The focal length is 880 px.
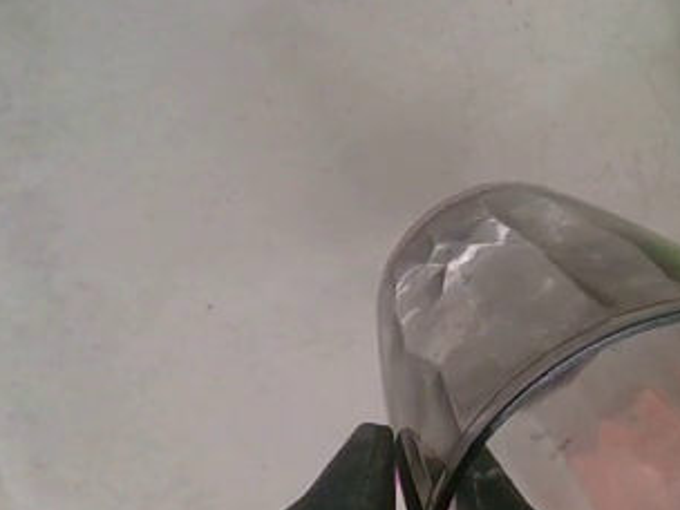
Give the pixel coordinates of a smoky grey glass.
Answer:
(625,359)

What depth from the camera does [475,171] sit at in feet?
0.764

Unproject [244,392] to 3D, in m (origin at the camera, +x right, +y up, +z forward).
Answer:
(-0.026, -0.039, 0.245)

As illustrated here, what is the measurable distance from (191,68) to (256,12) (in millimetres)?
21

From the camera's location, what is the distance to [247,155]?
22.8cm

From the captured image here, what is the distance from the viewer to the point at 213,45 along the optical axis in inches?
8.72

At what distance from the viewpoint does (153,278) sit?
235mm

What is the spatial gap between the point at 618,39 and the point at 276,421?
5.45 inches

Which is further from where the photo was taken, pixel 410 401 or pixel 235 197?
pixel 235 197

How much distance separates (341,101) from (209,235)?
0.159ft

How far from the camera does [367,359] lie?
24.5 cm

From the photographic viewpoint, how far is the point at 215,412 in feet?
0.807

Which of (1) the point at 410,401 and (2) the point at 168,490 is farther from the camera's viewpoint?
(2) the point at 168,490

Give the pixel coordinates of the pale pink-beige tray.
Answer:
(155, 135)

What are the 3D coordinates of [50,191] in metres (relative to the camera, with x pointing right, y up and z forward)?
(-0.072, 0.015, 0.228)

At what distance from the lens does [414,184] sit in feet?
0.764

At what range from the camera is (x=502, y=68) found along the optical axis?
0.226 meters

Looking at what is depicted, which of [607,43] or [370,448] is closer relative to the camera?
[370,448]

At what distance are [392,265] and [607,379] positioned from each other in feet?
0.297
